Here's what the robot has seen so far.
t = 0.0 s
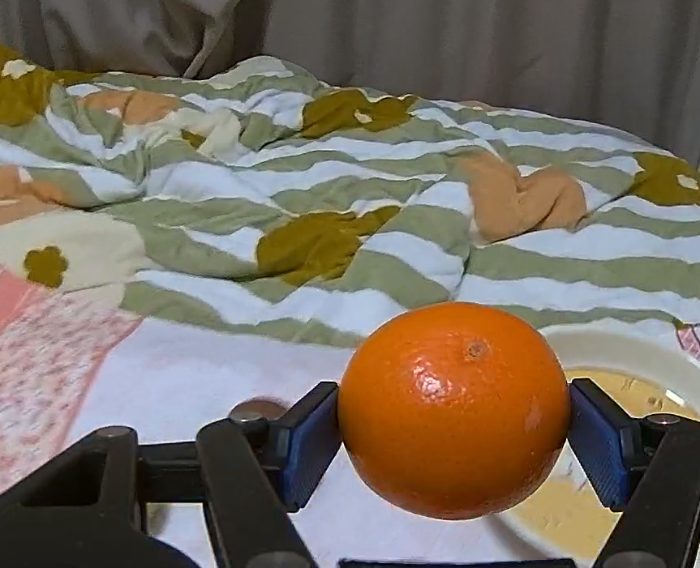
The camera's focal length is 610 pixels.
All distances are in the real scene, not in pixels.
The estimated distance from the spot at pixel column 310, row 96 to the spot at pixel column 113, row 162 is 17.4 inches.
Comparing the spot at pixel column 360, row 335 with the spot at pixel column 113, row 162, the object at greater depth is the spot at pixel column 113, row 162.
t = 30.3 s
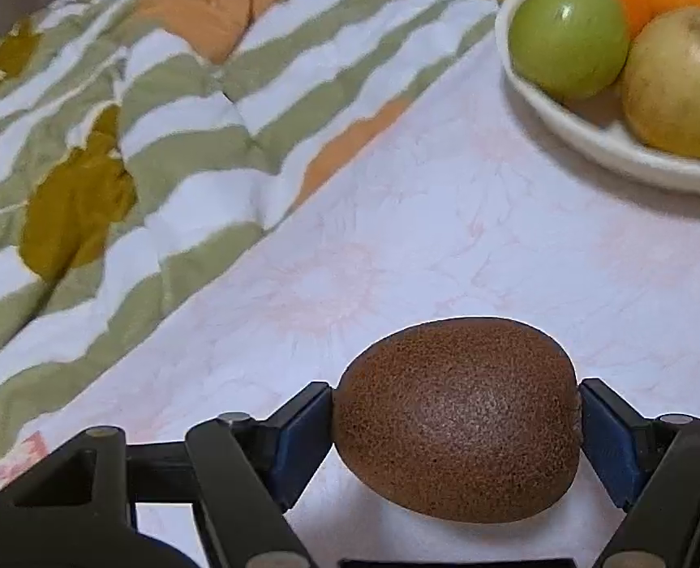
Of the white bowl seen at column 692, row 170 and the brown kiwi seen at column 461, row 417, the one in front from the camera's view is the brown kiwi.
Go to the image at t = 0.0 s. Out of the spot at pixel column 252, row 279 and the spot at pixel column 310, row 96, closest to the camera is the spot at pixel column 252, row 279.
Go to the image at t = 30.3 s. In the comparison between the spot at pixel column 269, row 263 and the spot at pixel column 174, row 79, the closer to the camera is the spot at pixel column 269, row 263.
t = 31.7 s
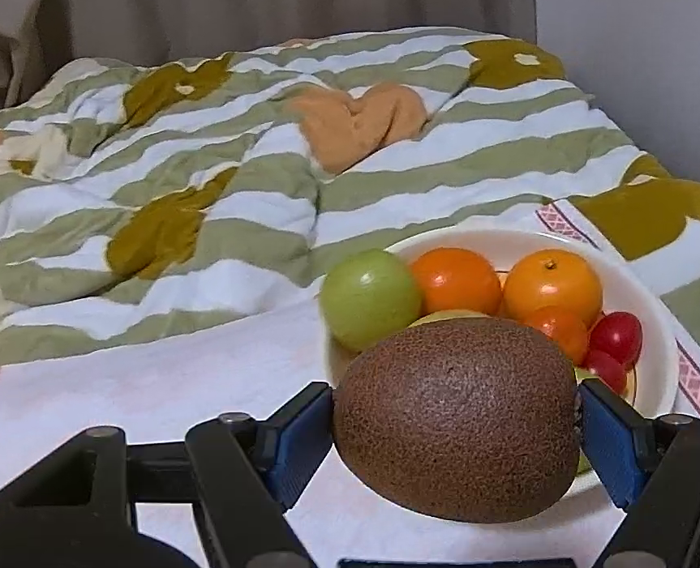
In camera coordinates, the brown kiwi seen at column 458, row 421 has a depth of 5.0 inches.
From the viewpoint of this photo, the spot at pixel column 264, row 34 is 52.8 inches away.
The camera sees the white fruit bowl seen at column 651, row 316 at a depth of 12.7 inches.
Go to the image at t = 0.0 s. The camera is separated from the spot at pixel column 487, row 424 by 4.7 inches.
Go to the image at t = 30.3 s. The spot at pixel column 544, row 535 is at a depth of 7.0 inches.
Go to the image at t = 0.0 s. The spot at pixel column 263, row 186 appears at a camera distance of 37.9 inches.
